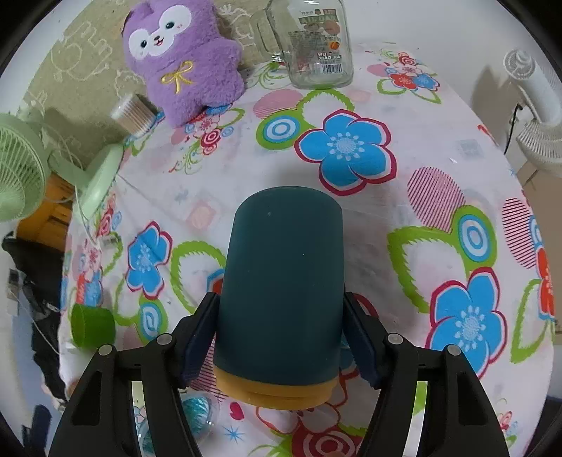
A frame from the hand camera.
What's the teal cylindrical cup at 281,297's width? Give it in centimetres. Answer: I'd say 5.8 centimetres.
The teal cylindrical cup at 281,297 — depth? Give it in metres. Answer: About 0.086 metres.
